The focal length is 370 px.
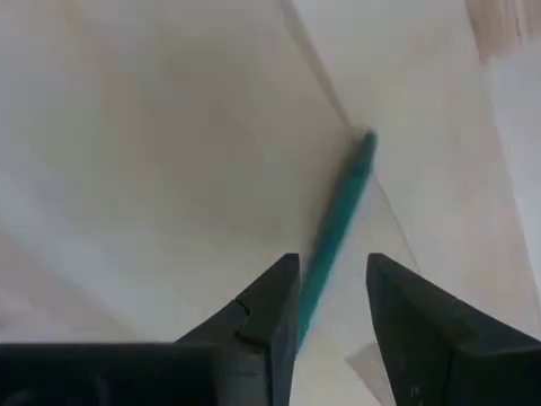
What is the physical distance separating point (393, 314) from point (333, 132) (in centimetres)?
5.4

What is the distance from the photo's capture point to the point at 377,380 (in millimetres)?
159

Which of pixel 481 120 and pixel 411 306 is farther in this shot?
pixel 481 120

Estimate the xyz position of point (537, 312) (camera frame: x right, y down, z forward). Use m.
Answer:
(0.125, 0.052, 0.161)

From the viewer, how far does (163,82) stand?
95mm

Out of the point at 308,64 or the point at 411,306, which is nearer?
the point at 411,306

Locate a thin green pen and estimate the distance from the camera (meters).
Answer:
[340, 214], 0.119 meters

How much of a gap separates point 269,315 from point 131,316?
0.072m

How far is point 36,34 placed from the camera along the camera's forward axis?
86 millimetres

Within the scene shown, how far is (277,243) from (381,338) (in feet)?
0.147

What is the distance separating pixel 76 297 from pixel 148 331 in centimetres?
2.5

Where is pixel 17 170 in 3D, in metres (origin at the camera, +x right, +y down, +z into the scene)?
(-0.064, -0.008, 0.098)

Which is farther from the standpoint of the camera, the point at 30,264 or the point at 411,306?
the point at 30,264

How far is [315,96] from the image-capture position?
103 mm

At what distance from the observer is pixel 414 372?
7.1 centimetres

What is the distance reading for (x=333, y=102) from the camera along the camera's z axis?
0.104 m

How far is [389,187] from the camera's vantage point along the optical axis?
0.391 feet

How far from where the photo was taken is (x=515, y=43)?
0.348 ft
